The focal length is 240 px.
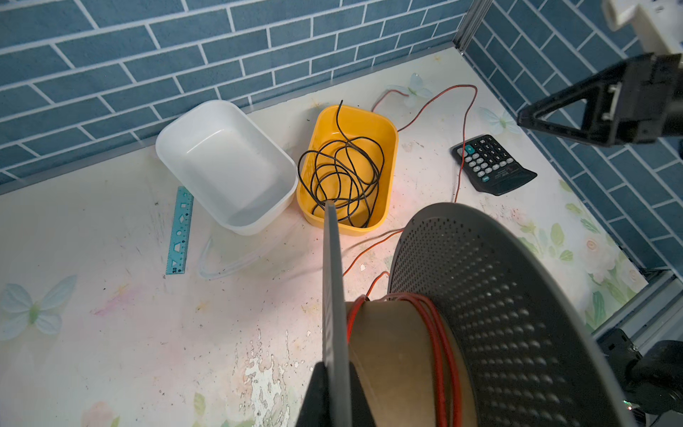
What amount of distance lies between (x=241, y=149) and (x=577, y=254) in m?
0.75

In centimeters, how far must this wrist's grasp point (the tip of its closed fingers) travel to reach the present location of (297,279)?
34.7

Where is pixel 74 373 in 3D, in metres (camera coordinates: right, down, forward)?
(-0.391, 0.196, 0.360)

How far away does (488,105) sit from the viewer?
0.62 metres

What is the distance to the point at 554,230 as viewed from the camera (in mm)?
525

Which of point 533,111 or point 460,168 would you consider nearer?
point 533,111

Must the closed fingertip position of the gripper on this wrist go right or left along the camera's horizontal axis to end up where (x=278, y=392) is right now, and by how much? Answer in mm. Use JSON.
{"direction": "left", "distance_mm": 84}

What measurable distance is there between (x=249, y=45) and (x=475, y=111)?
549 millimetres

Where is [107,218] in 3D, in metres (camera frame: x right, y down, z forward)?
(-0.409, -0.026, 0.435)

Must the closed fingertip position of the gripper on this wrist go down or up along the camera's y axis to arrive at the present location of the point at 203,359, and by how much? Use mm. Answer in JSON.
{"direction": "down", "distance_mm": 137}

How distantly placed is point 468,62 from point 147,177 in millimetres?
891

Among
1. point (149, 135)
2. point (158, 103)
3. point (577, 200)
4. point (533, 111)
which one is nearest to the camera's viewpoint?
point (533, 111)

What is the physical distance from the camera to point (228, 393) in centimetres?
37.1

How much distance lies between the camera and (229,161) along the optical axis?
0.49 meters

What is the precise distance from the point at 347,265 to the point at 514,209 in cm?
39.9

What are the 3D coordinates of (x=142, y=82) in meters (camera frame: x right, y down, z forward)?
(-0.337, -0.251, 0.426)

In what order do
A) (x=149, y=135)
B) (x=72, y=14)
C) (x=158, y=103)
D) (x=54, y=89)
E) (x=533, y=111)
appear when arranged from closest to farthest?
(x=533, y=111)
(x=72, y=14)
(x=54, y=89)
(x=158, y=103)
(x=149, y=135)

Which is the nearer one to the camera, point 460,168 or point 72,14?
point 72,14

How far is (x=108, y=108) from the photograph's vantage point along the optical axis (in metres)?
0.44

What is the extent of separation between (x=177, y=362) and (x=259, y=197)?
29.0 cm

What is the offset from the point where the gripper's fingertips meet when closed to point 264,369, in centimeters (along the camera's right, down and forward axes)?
(-10.9, 15.4, 29.2)

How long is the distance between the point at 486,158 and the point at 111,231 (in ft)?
2.52

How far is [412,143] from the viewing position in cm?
55.8

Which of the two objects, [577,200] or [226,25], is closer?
[226,25]

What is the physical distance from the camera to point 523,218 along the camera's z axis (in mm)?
526

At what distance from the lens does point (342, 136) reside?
0.53 meters

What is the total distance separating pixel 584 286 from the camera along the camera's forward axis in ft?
1.61
